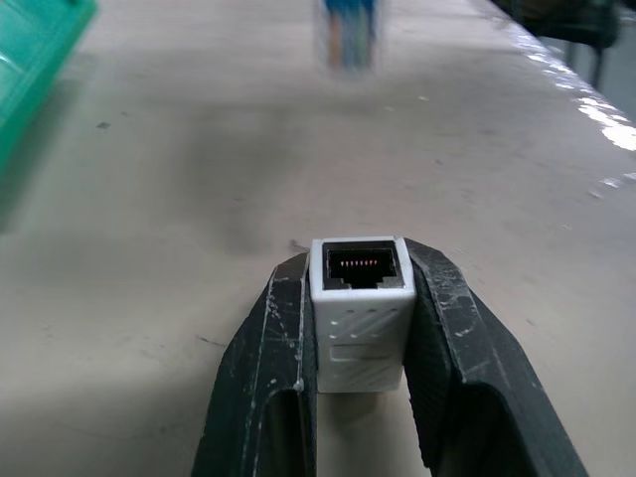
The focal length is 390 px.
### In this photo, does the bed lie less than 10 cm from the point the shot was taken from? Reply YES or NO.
Not found.

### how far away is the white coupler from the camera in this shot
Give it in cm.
7.3

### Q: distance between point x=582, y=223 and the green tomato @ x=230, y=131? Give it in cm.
Not in this picture.

